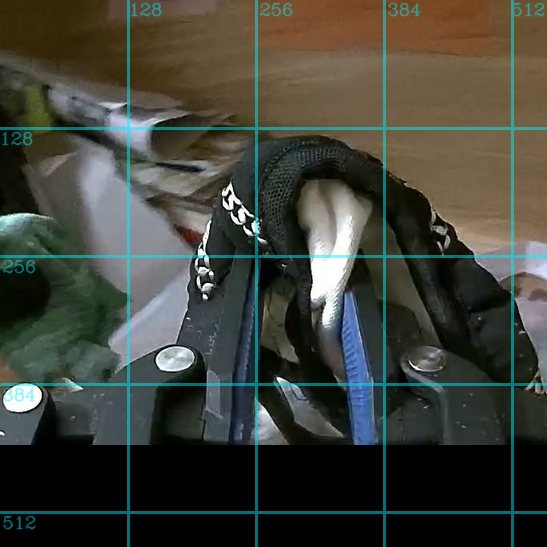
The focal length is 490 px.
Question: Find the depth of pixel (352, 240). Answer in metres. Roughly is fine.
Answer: about 0.10 metres

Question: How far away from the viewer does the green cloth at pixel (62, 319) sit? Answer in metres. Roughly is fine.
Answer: about 0.18 metres

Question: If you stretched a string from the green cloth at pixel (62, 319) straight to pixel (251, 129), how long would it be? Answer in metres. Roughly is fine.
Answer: about 0.32 metres

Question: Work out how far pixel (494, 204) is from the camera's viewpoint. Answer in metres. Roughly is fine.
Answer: about 0.39 metres

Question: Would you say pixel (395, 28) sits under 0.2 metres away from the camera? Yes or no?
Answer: no

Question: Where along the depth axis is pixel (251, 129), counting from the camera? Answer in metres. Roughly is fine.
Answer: about 0.47 metres

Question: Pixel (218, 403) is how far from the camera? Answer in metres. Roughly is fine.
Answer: about 0.08 metres

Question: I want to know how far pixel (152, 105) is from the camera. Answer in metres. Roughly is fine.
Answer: about 0.40 metres

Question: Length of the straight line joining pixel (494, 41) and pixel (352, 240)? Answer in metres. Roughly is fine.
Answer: about 0.30 metres

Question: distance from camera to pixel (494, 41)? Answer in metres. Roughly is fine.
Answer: about 0.33 metres

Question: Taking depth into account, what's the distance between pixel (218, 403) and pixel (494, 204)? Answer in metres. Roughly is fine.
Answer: about 0.37 metres

